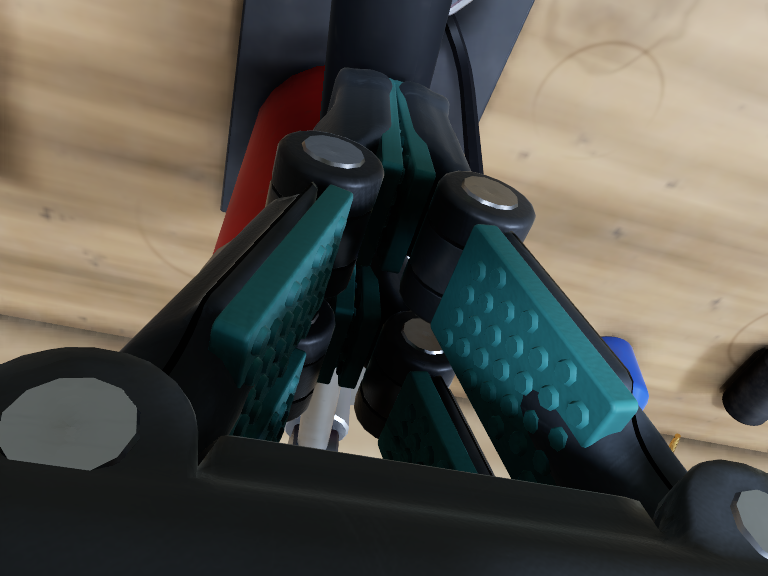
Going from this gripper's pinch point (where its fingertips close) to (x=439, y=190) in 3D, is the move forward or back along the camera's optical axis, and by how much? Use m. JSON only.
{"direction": "back", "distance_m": 0.041}

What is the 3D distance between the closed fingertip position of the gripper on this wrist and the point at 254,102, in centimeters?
38.2

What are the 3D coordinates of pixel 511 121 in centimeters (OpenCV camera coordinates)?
(10.8, -14.1, 48.9)

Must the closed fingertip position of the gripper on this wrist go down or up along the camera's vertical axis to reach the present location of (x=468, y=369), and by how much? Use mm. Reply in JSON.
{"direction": "down", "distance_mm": 28}

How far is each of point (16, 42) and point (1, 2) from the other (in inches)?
1.16

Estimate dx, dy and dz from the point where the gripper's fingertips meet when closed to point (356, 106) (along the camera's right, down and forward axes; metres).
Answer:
(-0.001, -0.016, -0.023)

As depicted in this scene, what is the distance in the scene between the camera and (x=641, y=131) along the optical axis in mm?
494

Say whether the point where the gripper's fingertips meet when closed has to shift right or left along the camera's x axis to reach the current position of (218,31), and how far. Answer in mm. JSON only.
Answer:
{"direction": "left", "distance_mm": 121}

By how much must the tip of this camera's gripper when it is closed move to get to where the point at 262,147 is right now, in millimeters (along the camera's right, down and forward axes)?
(-79, -79, 267)

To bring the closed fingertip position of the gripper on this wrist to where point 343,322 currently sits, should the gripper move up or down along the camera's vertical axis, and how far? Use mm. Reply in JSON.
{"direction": "down", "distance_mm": 23}

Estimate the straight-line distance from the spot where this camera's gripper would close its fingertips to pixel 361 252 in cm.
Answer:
3.1

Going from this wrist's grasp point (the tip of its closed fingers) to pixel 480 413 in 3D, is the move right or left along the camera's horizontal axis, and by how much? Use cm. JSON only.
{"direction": "right", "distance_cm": 1.7}

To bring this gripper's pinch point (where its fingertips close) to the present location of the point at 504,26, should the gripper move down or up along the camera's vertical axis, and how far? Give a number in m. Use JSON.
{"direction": "up", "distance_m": 0.175}

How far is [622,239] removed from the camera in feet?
1.91

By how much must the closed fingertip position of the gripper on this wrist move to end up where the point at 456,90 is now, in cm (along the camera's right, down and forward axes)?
(6.2, -14.0, 33.3)

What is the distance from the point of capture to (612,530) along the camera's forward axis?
1.86 inches

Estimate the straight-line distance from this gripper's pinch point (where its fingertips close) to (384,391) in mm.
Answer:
43

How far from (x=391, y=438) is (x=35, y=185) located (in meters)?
0.56

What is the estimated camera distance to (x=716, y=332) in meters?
0.68

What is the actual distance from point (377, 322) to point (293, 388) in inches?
0.93
